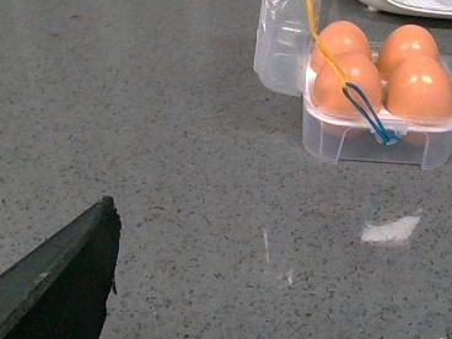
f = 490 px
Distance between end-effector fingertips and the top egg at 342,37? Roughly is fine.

23 centimeters

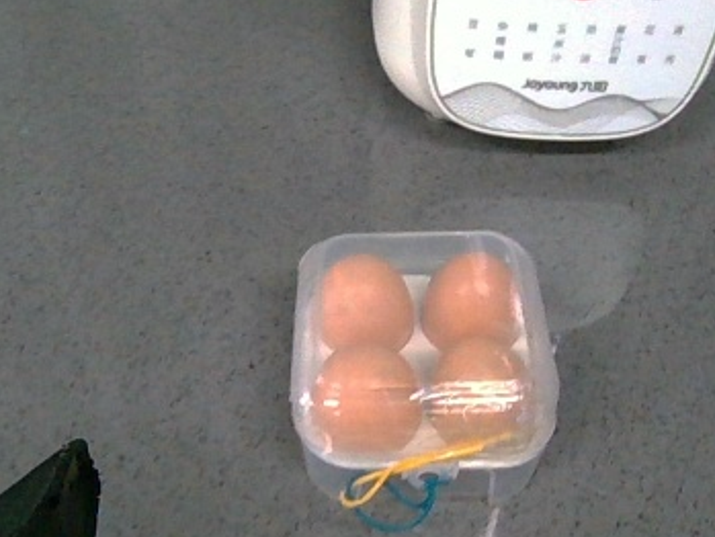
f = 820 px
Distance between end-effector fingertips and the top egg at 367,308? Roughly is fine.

22 centimeters

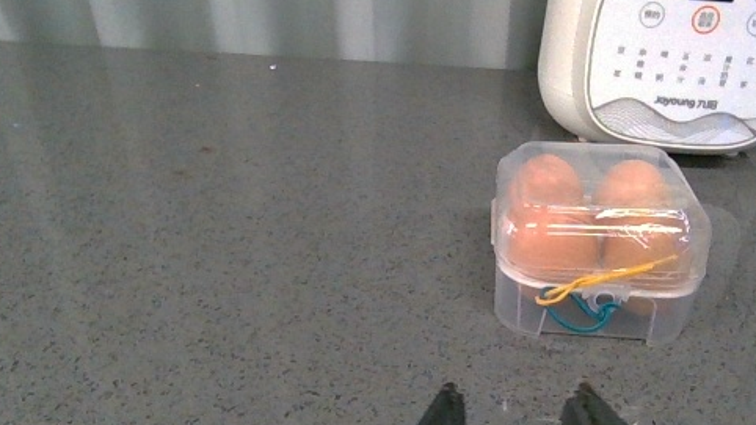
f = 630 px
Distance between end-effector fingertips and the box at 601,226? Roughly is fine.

20 centimeters

